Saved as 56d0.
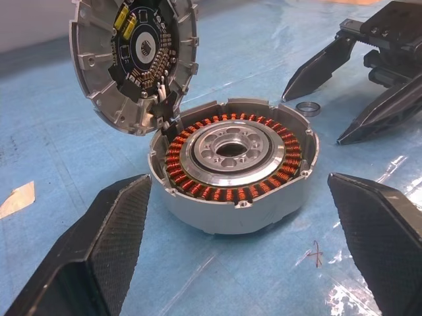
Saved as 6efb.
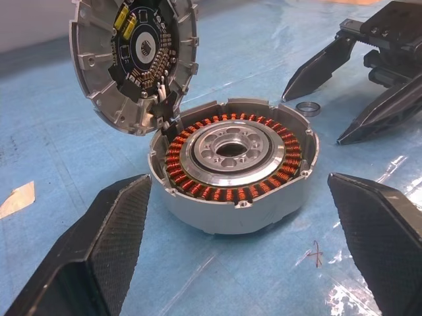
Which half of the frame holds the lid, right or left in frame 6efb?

left

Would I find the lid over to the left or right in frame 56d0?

left

